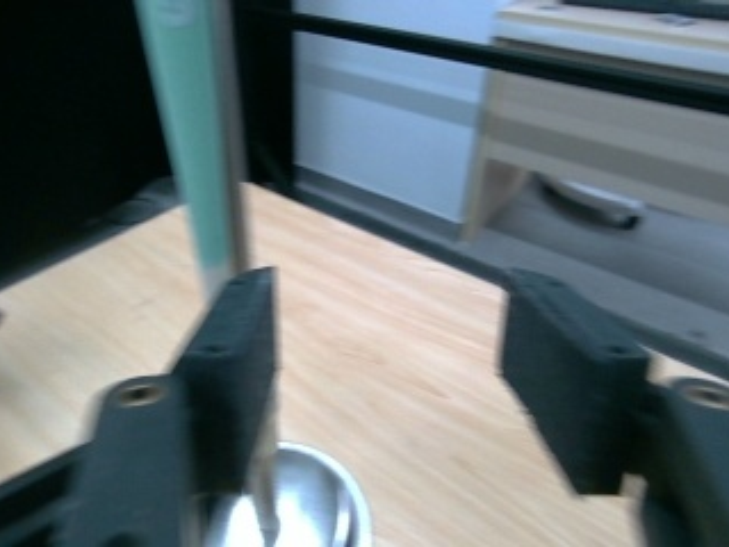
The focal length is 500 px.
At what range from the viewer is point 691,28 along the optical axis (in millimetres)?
1209

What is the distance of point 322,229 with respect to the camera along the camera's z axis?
2.295 feet

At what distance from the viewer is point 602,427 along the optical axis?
7.2cm

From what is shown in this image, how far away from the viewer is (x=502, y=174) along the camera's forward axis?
1.837 m

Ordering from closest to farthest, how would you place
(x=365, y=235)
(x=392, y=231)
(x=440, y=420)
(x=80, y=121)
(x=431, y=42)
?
(x=440, y=420)
(x=365, y=235)
(x=431, y=42)
(x=80, y=121)
(x=392, y=231)

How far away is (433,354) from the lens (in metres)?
0.516

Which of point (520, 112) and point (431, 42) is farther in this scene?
point (520, 112)

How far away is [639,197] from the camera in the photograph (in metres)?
1.399

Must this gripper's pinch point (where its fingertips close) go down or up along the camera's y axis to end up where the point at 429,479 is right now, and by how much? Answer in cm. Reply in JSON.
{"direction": "down", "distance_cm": 16.1}

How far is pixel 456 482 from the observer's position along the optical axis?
40.2cm

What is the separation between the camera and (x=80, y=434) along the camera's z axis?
0.420m

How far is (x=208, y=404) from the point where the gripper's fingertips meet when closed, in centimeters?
5.1

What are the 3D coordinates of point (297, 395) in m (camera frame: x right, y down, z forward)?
(-0.064, 0.115, 0.465)

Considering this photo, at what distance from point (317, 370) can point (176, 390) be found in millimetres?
433

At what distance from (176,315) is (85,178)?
1207 mm

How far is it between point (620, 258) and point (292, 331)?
156.2cm

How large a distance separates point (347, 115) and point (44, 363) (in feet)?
4.816

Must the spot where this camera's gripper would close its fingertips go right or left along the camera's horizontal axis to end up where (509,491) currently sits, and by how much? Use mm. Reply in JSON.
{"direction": "right", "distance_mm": 110}

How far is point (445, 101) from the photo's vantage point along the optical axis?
1.545 meters

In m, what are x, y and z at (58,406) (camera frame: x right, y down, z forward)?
(-0.281, 0.122, 0.442)

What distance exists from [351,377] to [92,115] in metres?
1.372

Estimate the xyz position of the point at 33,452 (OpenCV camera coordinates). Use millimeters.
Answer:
(-279, 151, 404)

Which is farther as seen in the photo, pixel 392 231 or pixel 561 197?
pixel 561 197

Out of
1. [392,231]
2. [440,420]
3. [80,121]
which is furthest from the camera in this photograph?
[392,231]

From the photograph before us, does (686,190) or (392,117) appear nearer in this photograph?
(686,190)

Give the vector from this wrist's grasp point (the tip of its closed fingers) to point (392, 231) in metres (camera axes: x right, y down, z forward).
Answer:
(0.096, -0.159, 1.687)

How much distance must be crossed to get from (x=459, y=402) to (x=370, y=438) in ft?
0.308
